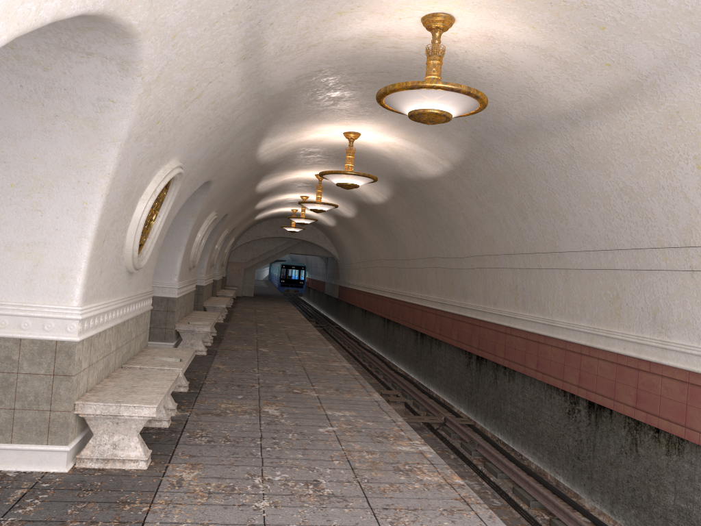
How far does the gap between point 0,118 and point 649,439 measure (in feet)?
22.4

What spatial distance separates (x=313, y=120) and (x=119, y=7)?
20.7 ft

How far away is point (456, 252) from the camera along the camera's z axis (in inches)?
494

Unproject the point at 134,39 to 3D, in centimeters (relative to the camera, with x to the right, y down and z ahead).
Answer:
(-120, -124, 338)

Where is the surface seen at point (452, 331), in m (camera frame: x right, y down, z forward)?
(2.20, 1.46, 13.02)

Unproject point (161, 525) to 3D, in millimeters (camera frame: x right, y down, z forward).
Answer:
(-1170, 1623, 3754)

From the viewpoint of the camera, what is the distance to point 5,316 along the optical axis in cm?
447

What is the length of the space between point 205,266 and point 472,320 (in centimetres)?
782

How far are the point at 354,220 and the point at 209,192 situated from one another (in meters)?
11.1

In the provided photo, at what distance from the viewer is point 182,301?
37.4 feet

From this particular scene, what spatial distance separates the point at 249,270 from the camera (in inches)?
1237

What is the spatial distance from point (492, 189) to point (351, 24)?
15.3 feet

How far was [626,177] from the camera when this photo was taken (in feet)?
20.9

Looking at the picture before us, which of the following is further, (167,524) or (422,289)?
(422,289)

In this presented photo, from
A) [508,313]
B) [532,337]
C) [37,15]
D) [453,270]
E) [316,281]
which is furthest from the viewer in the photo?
[316,281]

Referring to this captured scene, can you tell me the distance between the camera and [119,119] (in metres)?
4.09

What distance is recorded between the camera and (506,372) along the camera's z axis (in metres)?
10.4

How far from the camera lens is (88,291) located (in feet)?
15.6

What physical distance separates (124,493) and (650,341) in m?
5.42

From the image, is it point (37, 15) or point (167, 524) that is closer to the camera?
point (37, 15)

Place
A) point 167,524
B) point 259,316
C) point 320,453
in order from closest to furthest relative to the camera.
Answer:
point 167,524
point 320,453
point 259,316

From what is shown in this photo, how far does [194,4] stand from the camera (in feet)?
11.8
